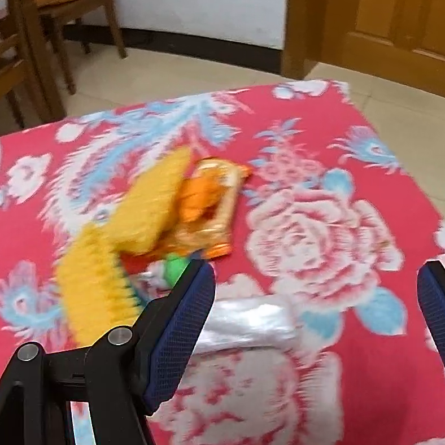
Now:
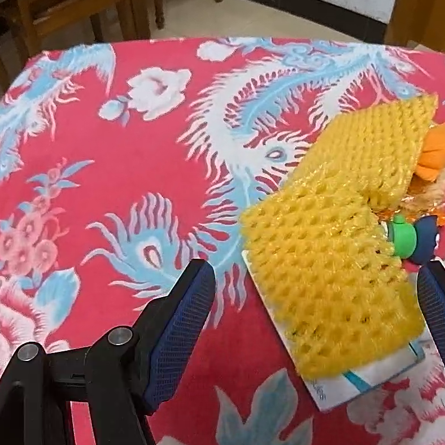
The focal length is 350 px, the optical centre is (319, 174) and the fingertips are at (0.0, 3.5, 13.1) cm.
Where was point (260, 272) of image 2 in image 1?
[68, 315]
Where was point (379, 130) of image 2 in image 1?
[145, 187]
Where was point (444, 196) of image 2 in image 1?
[225, 229]
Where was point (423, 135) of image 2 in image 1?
[173, 185]
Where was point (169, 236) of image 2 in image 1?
[32, 290]
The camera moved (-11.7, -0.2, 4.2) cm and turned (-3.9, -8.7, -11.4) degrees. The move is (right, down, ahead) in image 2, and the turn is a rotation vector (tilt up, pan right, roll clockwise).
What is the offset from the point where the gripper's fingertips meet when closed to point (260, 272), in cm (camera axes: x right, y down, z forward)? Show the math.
Match in image 1: (68, 315)
Lens distortion: too large to triangulate
Estimated depth: about 14.7 cm
Right of the camera: about -2.6 cm
Down from the camera: about 4.3 cm
Offset = (right, down, depth) - fingertips = (-2.6, 4.3, 14.7) - (0.0, 3.5, 13.1) = (-2.6, 0.8, 1.6) cm
Between the fingers? maybe
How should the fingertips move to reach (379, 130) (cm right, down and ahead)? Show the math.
Match in image 1: (145, 187)
Lens distortion: too large to triangulate
Estimated depth: about 19.3 cm
Right of the camera = (x - centre x) * depth / focal length = (379 - 319) * 19.3 / 350 = 3.3 cm
Down from the camera = (y - centre y) * depth / focal length = (130 - 174) * 19.3 / 350 = -2.4 cm
Offset = (right, down, depth) - fingertips = (3.3, -2.4, 19.3) - (0.0, 3.5, 13.1) = (3.3, -5.9, 6.2) cm
Between the fingers? no
